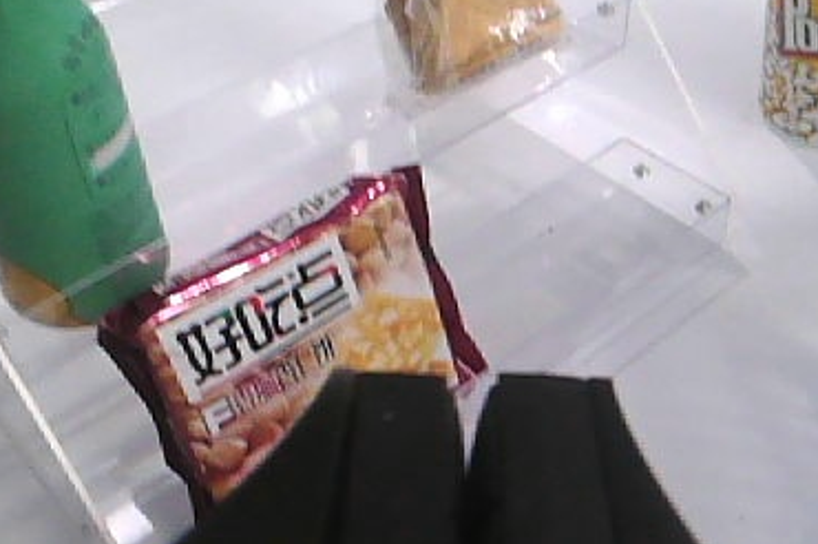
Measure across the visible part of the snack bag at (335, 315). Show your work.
Real size ≈ 13.6 cm
Edges: (148, 410), (439, 264)
Apparent size = √((439 - 148)² + (410 - 264)²) = 326 px
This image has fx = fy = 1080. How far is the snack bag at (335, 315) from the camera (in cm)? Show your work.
Distance from the camera = focal length · real size / apparent size = 1080 · 13.6 / 326 = 45.1 cm
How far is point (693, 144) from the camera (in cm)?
66.5
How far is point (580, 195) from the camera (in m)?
0.632
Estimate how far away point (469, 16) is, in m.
0.504
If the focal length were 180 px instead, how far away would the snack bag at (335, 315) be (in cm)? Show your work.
Distance from the camera = focal length · real size / apparent size = 180 · 13.6 / 326 = 7.5 cm
